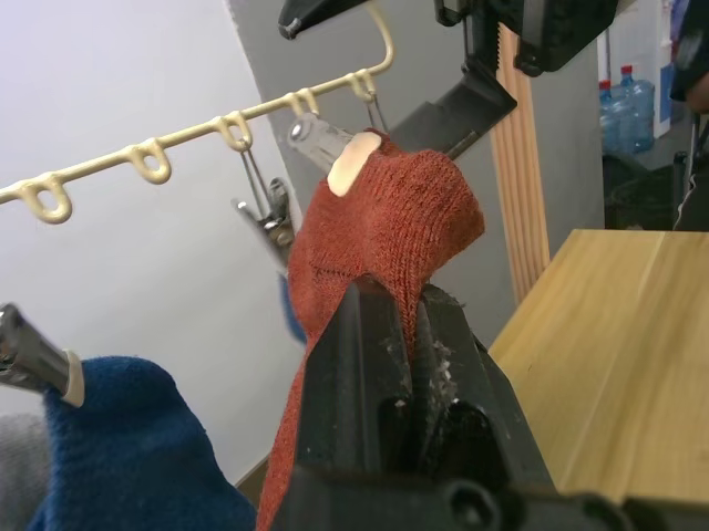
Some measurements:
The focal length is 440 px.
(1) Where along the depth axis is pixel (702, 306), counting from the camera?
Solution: Around 13.9 inches
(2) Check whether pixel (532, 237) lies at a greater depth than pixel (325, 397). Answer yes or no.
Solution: Yes
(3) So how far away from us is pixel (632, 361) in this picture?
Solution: Around 13.4 inches
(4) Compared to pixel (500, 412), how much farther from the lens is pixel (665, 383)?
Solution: Around 9.8 inches
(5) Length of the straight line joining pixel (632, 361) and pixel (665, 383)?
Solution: Around 1.2 inches
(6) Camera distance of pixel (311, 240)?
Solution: Around 4.9 inches
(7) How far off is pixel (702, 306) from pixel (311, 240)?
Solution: Around 15.0 inches
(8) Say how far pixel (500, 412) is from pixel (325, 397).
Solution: Around 1.0 inches
